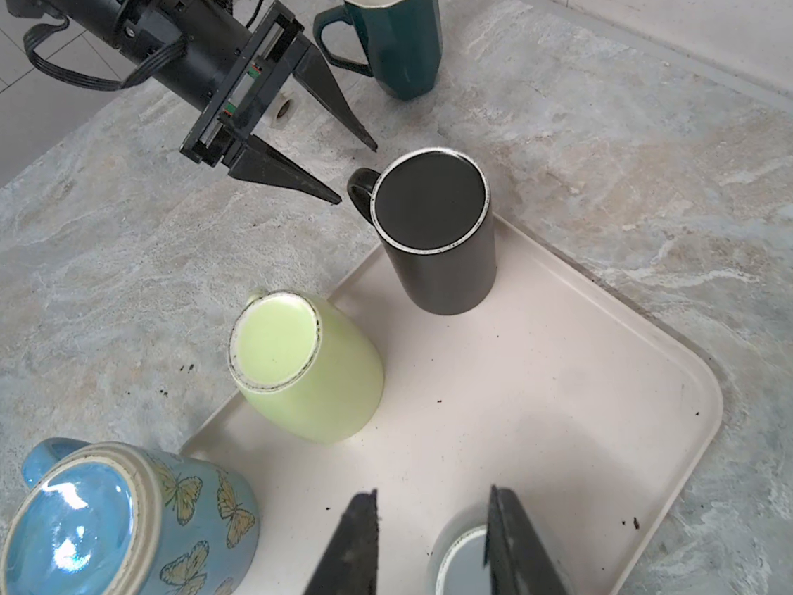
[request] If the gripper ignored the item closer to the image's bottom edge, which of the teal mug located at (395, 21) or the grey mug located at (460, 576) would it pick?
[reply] the teal mug
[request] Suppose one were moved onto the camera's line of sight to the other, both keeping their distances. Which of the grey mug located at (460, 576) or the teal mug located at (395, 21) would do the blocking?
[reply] the grey mug
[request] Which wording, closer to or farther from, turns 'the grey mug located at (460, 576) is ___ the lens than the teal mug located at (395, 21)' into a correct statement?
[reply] closer to
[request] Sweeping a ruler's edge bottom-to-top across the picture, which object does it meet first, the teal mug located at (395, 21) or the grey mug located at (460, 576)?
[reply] the grey mug
